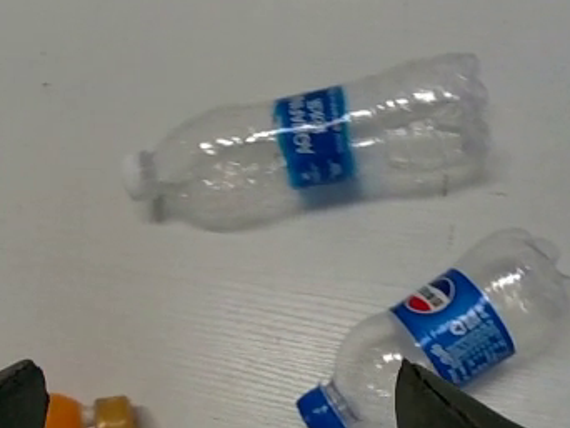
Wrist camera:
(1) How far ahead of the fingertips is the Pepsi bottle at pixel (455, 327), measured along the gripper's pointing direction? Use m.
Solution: 0.117m
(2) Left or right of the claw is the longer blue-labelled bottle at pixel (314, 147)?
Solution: right
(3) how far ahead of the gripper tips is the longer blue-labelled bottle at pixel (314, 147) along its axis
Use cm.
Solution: 23.1cm
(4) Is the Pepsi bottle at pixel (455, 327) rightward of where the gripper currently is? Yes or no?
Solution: yes
